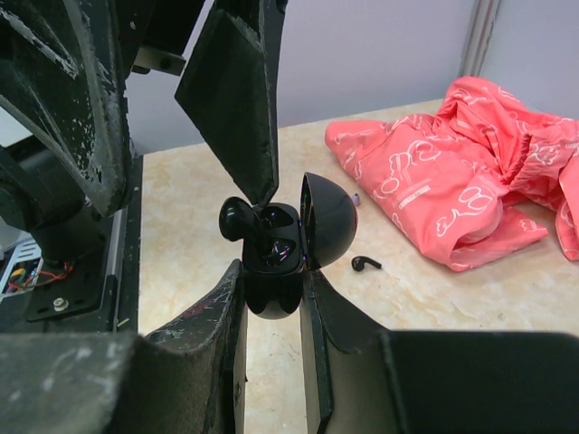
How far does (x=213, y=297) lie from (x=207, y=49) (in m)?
0.105

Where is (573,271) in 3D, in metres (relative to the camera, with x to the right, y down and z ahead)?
(0.300, 0.055, 0.371)

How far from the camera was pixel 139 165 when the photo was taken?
1.956ft

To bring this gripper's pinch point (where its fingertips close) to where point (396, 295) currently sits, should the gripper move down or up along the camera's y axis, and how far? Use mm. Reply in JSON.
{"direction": "down", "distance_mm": 57}

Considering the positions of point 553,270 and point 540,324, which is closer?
point 540,324

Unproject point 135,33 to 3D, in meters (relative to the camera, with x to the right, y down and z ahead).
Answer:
(-0.060, -0.073, 0.138)

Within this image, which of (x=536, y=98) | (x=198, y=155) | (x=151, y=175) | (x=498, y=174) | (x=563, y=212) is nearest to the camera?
(x=563, y=212)

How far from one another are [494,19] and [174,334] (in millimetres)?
876

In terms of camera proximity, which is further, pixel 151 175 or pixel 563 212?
pixel 151 175

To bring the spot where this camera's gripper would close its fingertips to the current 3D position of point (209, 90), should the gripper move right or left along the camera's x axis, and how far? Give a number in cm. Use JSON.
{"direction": "left", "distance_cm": 3.0}

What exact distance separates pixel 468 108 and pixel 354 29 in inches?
12.75

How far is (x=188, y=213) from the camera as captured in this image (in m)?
0.486

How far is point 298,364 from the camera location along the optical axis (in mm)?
311

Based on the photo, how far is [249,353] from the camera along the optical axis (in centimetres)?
32.3

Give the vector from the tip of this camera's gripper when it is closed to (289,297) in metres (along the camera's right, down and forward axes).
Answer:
(0.004, 0.006, -0.029)

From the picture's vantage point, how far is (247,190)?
0.141 m

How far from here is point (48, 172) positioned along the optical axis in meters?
0.336

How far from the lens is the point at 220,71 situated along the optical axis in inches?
5.69

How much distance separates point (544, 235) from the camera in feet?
1.269

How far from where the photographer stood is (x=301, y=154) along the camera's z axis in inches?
23.27

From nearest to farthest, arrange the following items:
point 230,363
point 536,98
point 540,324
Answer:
point 230,363 → point 540,324 → point 536,98

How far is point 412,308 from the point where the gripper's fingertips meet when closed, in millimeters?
245

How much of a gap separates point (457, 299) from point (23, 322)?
17.16 inches

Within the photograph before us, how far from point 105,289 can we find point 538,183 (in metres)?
0.504

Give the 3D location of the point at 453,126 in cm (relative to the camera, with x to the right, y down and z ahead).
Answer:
(21.9, -12.5, 47.0)

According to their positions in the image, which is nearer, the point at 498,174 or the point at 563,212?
the point at 563,212

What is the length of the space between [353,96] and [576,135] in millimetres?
441
